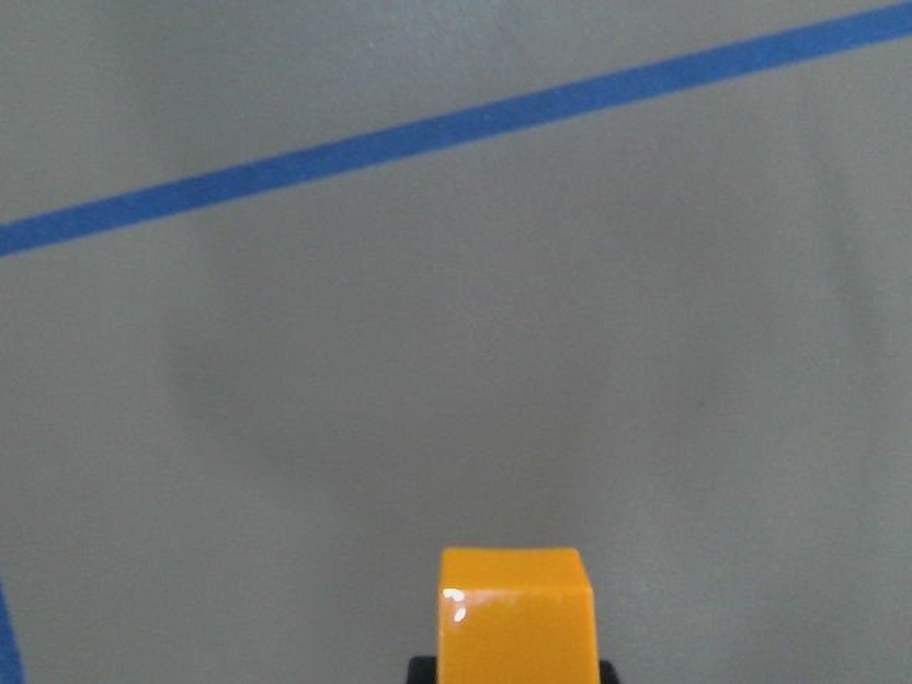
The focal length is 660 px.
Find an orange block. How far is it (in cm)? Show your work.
Location: (517, 609)
Opposite edges: (439, 616), (593, 616)
Size in pixels = 593 - 439 = 154 px
True size ~ 3.1 cm
Distance = focal length * true size / size in pixels = 660 * 3.1 / 154 = 13.3 cm
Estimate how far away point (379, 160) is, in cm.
20.4
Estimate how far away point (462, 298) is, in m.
0.206
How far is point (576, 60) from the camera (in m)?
0.201
